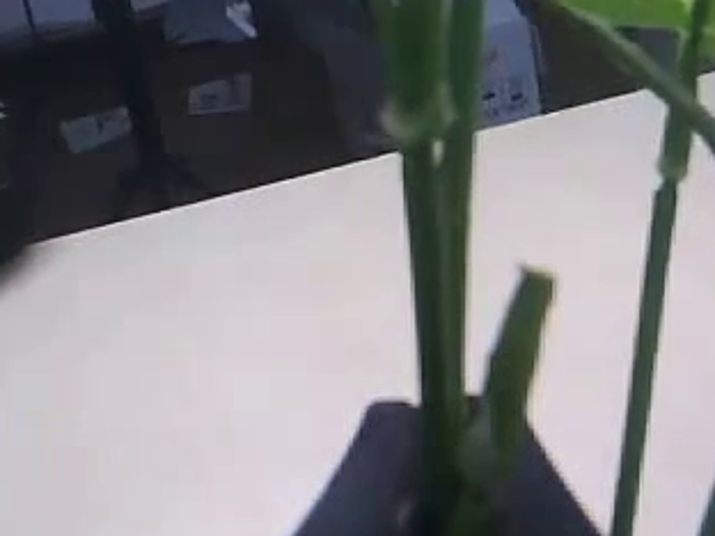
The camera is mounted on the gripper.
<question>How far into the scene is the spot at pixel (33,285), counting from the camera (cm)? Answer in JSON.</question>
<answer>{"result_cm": 72.6}</answer>
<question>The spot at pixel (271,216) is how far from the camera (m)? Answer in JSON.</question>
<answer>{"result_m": 0.771}</answer>
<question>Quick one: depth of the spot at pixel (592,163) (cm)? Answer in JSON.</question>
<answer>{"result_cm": 76.9}</answer>
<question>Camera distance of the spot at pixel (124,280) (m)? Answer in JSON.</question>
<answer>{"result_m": 0.711}</answer>
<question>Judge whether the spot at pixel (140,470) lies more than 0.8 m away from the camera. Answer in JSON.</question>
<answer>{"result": false}</answer>
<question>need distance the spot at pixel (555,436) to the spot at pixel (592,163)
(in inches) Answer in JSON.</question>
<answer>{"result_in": 13.0}</answer>
